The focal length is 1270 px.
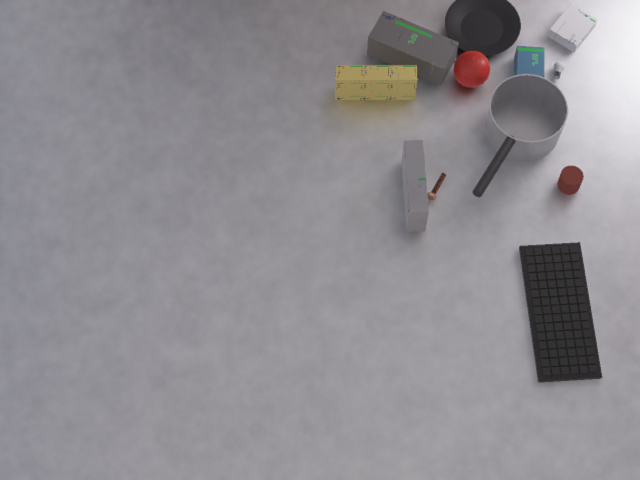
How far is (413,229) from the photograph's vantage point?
8.869ft

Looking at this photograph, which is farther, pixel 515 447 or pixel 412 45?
pixel 412 45

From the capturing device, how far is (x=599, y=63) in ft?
9.475

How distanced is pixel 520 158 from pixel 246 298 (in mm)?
675

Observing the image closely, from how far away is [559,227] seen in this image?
8.920ft

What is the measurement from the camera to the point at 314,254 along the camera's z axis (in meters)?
2.693

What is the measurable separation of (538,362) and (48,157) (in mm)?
1149

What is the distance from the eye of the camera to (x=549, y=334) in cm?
260.1

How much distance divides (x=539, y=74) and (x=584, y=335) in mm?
607

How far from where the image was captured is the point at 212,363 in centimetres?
259.3

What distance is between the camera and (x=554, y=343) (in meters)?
2.593

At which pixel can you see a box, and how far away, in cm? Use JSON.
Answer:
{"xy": [412, 47], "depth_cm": 282.0}

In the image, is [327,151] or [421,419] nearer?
[421,419]

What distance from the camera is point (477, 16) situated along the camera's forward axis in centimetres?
293.5

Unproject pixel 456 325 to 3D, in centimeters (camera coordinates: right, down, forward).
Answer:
(28.3, 17.8, 262.7)

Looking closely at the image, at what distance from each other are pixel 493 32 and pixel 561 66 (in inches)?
7.07

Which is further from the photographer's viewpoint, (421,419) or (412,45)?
(412,45)

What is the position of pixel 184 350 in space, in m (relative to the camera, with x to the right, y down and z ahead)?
(-0.279, 0.227, 2.604)
